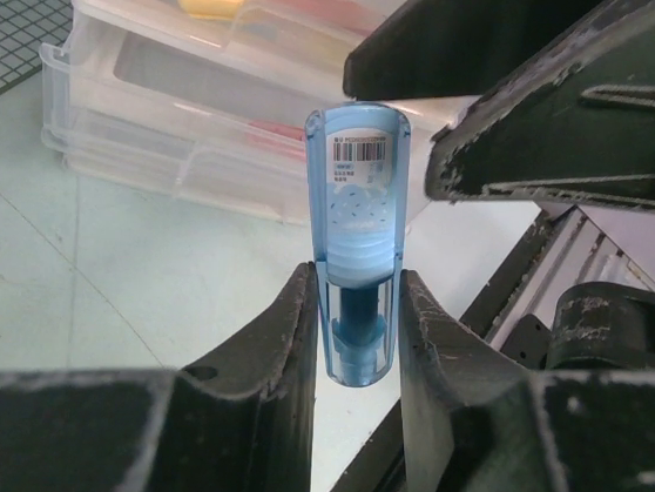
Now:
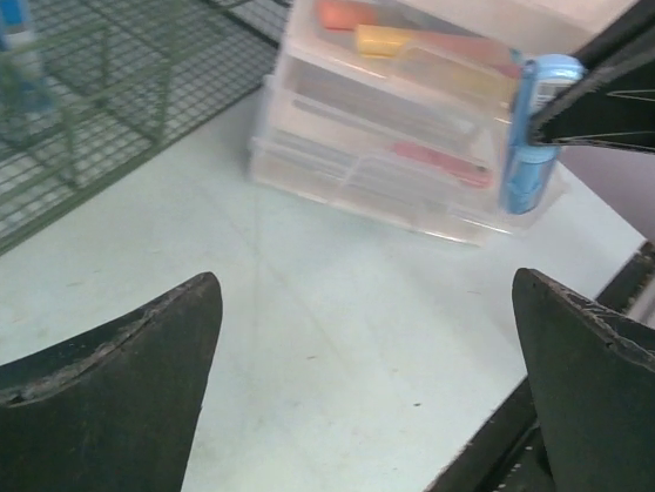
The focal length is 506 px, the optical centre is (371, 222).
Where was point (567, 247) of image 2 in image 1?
[459, 225]
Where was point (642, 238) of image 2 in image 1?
[538, 209]
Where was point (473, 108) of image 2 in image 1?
[339, 84]
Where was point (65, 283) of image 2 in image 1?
out of view
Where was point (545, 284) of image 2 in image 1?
on the gripper
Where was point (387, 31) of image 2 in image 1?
out of view
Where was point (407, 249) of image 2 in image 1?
[275, 245]
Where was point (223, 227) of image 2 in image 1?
[24, 237]
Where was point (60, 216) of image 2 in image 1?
out of view
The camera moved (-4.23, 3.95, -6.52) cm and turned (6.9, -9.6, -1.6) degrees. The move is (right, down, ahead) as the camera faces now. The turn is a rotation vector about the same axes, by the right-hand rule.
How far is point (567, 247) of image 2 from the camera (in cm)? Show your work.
Same point in image 1: (459, 225)
Lens distortion: small
With the camera's turn undone = (459, 225) rotated by (-6.9, 9.6, 1.6) degrees = (550, 292)
Disparity in y = 292 - 247 = 45 px
Pixels from centre = 292 - 222 = 70 px
Depth = (focal length × move down - pixels from centre × move ahead) / disparity = (506 × 3.95 - 70 × (-6.52)) / 45 = (1998.7 - (-456.4)) / 45 = 2455.1 / 45 = 54.6 cm
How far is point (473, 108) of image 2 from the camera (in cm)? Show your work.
Same point in image 1: (339, 84)
Lens distortion: small
With the camera's turn undone = (339, 84) rotated by (-6.9, 9.6, 1.6) degrees = (427, 148)
Disparity in x = 427 - 473 = -46 px
Pixels from centre = 427 - 371 = 56 px
Depth = (focal length × move right - pixels from centre × move ahead) / disparity = (506 × (-4.23) - 56 × (-6.52)) / (-46) = (-2140.38 - (-365.12)) / (-46) = -1775.26 / (-46) = 38.6 cm
